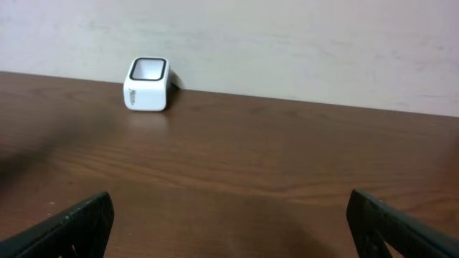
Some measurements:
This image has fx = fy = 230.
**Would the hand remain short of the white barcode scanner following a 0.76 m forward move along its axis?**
No.

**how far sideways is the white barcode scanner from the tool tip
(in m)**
left 0.162

